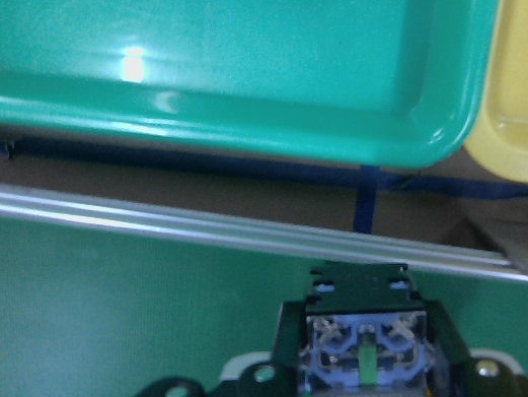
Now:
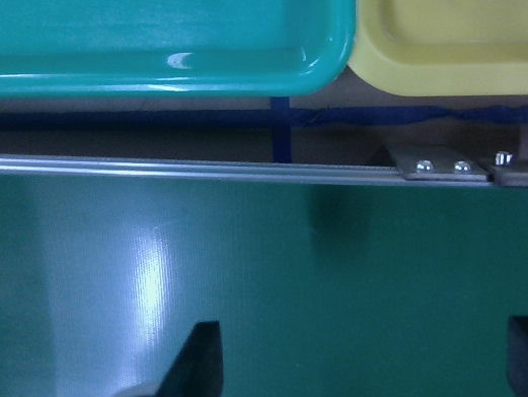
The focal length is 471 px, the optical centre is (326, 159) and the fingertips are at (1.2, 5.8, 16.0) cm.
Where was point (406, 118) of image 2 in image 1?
[494, 193]
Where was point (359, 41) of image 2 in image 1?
[479, 122]
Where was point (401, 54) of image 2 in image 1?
[510, 135]
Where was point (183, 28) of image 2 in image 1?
[292, 79]
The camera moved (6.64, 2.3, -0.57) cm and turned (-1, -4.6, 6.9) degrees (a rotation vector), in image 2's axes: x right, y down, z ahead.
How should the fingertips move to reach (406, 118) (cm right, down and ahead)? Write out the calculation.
In image 1: (494, 193)
Lens distortion: small
Without the rotation = (494, 193) rotated by (1, 4.6, -6.9) degrees = (540, 162)
Disparity in x = 540 − 406 = 134 px
Pixels from centre = 540 − 326 = 214 px
Depth = (focal length × move right − pixels from centre × move ahead) ÷ disparity = (471 × 6.64 − 214 × (-0.57)) ÷ 134 = (3127.44 − (-121.98)) ÷ 134 = 3249.42 ÷ 134 = 24.2 cm
Right of the camera = (x − centre x) × depth ÷ focal length = (406 − 326) × 24.2 ÷ 471 = 4.1 cm
Down from the camera = (y − centre y) × depth ÷ focal length = (118 − 159) × 24.2 ÷ 471 = -2.1 cm
Offset = (right, down, depth) − fingertips = (4.1, -2.1, 24.2) − (1.2, 5.8, 16.0) = (2.9, -7.9, 8.2) cm
If I closed now, would that point be between the fingertips? no
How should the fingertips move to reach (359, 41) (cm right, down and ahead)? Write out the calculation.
In image 1: (479, 122)
Lens distortion: small
Without the rotation = (479, 122) rotated by (1, 4.6, -6.9) degrees = (516, 91)
Disparity in x = 516 − 359 = 157 px
Pixels from centre = 516 − 326 = 190 px
Depth = (focal length × move right − pixels from centre × move ahead) ÷ disparity = (471 × 6.64 − 190 × (-0.57)) ÷ 157 = (3127.44 − (-108.3)) ÷ 157 = 3235.74 ÷ 157 = 20.6 cm
Right of the camera = (x − centre x) × depth ÷ focal length = (359 − 326) × 20.6 ÷ 471 = 1.4 cm
Down from the camera = (y − centre y) × depth ÷ focal length = (41 − 159) × 20.6 ÷ 471 = -5.2 cm
Offset = (right, down, depth) − fingertips = (1.4, -5.2, 20.6) − (1.2, 5.8, 16.0) = (0.2, -11.0, 4.6) cm
If I closed now, would that point be between the fingertips? no
